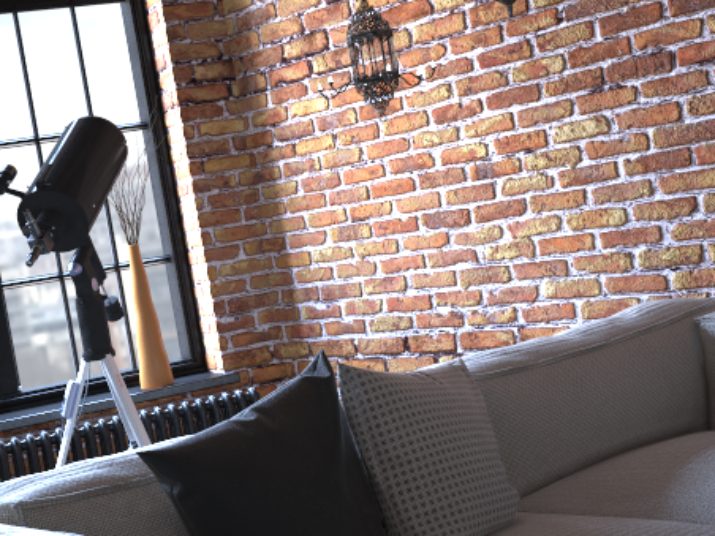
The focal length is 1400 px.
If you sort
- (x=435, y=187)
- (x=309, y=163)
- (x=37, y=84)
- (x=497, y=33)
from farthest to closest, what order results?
(x=37, y=84) > (x=309, y=163) > (x=435, y=187) > (x=497, y=33)

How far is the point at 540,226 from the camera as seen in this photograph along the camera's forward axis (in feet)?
14.0

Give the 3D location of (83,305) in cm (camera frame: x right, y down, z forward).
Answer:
(-83, 11, 421)

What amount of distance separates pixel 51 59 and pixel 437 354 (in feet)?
128

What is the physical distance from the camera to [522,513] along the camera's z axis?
9.39 ft

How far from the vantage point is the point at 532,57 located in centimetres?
419

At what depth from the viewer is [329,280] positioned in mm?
5054

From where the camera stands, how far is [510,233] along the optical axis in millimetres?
4364

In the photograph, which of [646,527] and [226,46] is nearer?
[646,527]

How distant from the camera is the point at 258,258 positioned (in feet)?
17.4

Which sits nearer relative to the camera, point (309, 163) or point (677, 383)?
point (677, 383)

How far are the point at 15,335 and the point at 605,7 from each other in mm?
39368

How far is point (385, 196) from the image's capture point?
477 centimetres

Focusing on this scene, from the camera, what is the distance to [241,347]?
5.26m

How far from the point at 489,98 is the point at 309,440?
2.09 meters

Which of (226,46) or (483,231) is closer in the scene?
(483,231)

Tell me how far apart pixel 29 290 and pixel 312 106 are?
38.1 m

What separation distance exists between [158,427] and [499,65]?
5.72 ft

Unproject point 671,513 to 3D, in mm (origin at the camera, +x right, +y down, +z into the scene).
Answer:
(596, 466, 2670)

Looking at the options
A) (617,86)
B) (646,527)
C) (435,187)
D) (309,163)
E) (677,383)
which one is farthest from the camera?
(309,163)

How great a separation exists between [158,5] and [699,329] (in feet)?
8.55

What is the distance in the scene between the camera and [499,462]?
271 cm

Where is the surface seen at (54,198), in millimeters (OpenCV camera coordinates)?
(-877, -201, 4049)
